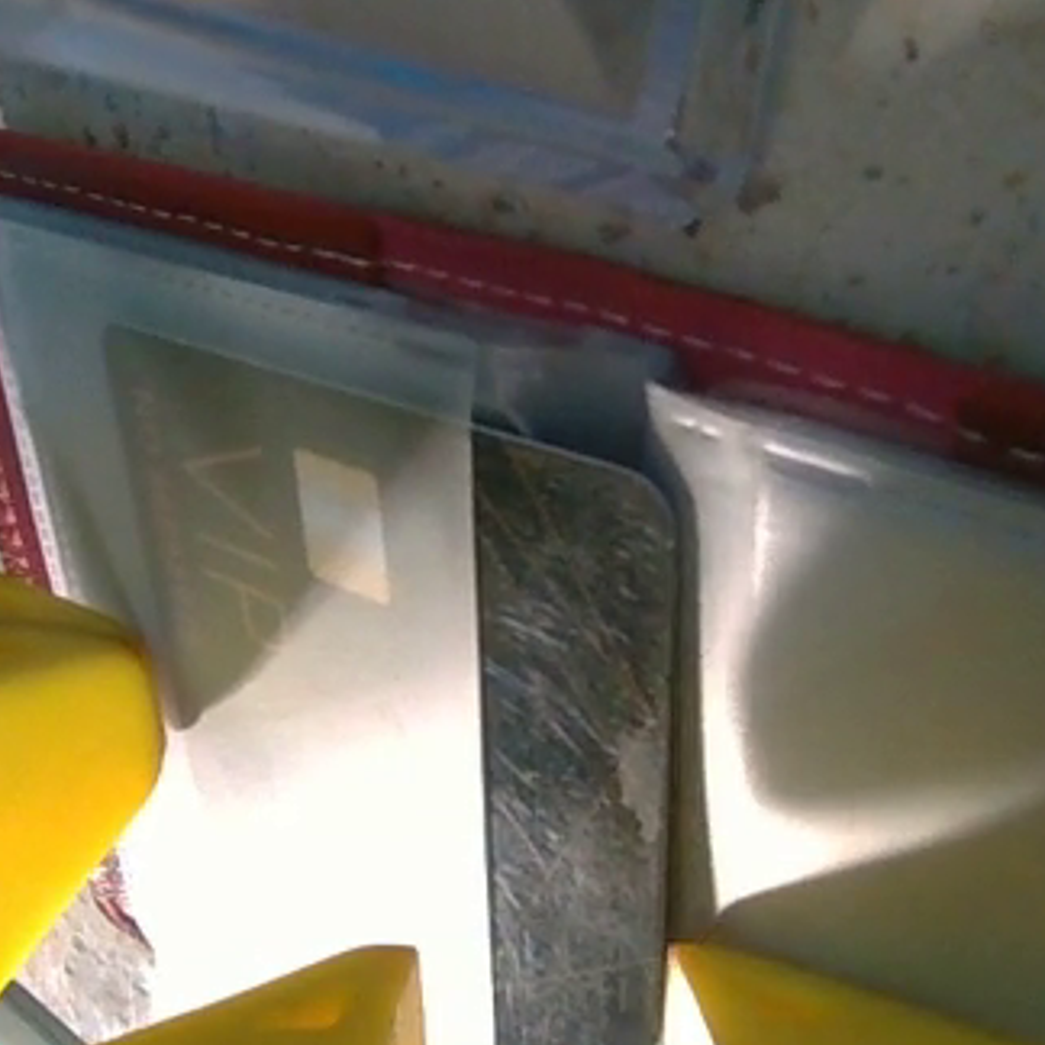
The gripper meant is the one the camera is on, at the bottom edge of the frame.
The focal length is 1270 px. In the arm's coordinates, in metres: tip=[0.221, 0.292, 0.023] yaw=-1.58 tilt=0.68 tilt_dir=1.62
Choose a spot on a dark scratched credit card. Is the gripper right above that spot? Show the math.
Dark scratched credit card: pixel (569, 720)
Spot straight below the gripper: (583, 966)
Offset right in the picture ≈ -0.001 m
Offset up in the picture ≈ 0.023 m
Picture right, in the arm's axes = (cos(yaw), sin(yaw)) = (cos(-1.58), sin(-1.58)) = (-0.009, -1.000)
Picture up, in the arm's axes = (-sin(yaw), cos(yaw)) = (1.000, -0.009)
Move = offset right × picture right + offset up × picture up = -0.001 × (-0.009, -1.000) + 0.023 × (1.000, -0.009) = (0.023, 0.001) m
Target = tip + move = (0.221, 0.292) + (0.023, 0.001) = (0.244, 0.293) m
Distance to move = √(0.023² + 0.001²) = 0.023 m
Lined up (within 0.02 m)? 0.023 ≥ 0.02, so no
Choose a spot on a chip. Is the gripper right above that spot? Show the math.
Chip: pixel (343, 530)
Spot straight below the gripper: (583, 966)
Offset right in the picture ≈ -0.021 m
Offset up in the picture ≈ 0.031 m
Picture right, in the arm's axes = (cos(yaw), sin(yaw)) = (cos(-1.58), sin(-1.58)) = (-0.009, -1.000)
Picture up, in the arm's axes = (-sin(yaw), cos(yaw)) = (1.000, -0.009)
Move = offset right × picture right + offset up × picture up = -0.021 × (-0.009, -1.000) + 0.031 × (1.000, -0.009) = (0.031, 0.021) m
Target = tip + move = (0.221, 0.292) + (0.031, 0.021) = (0.252, 0.313) m
Distance to move = √(0.031² + 0.021²) = 0.037 m
Lined up (within 0.02 m)? 0.037 ≥ 0.02, so no
